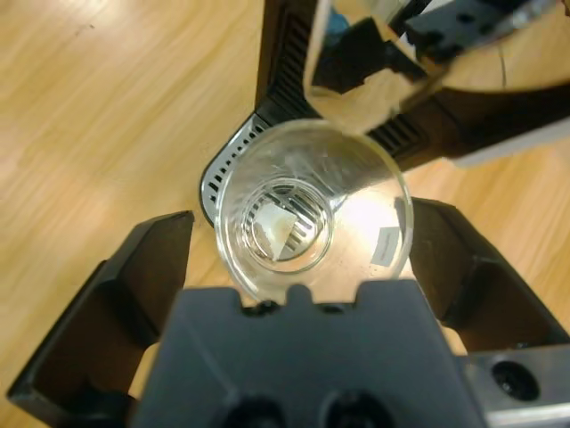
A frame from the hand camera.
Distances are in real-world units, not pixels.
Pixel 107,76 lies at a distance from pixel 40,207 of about 0.10 m.
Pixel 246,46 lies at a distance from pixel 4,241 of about 0.21 m.
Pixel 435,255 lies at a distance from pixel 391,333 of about 0.05 m.
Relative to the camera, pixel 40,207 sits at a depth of 0.17 m.
